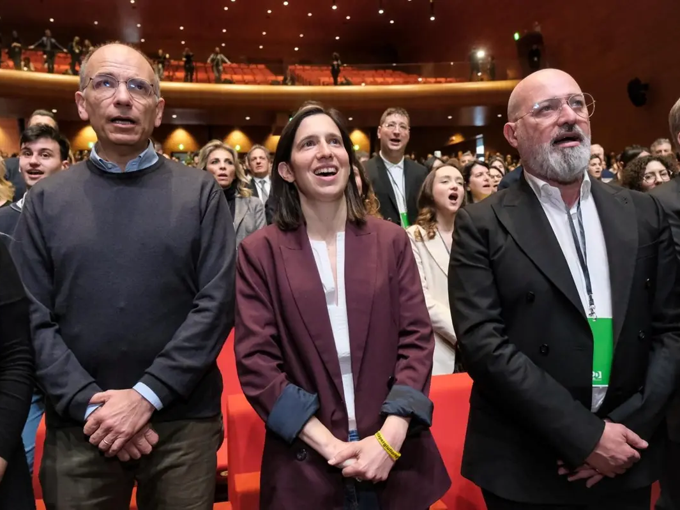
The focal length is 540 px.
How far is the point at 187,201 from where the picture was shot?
5.29 ft

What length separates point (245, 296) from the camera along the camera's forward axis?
1.53 meters

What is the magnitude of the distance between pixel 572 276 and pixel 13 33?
49.1ft

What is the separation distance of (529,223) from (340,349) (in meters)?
0.65

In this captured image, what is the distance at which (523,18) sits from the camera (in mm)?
13782

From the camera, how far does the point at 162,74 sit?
13.5 meters

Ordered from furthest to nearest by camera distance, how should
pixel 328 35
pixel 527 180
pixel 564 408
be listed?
pixel 328 35
pixel 527 180
pixel 564 408

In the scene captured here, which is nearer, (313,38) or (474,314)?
(474,314)

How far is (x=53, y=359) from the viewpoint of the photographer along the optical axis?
145 centimetres

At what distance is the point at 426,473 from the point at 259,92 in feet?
43.7

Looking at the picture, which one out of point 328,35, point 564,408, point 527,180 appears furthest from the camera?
point 328,35

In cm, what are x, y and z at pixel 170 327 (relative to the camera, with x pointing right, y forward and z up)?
(-49, 155, -21)

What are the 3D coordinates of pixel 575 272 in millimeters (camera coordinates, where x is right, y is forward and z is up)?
(666, 1535, -49)

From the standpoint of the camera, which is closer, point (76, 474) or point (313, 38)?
point (76, 474)

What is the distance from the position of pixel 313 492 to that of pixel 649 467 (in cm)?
91

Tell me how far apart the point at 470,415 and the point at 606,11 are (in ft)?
41.5

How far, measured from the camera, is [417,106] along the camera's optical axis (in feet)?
46.3

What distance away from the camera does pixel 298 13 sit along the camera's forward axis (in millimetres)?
14910

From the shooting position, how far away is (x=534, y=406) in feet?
4.60

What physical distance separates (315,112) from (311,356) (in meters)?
0.76

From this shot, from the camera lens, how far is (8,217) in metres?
2.30

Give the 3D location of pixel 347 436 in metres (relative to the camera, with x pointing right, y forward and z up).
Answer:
(0.02, 1.44, -0.48)
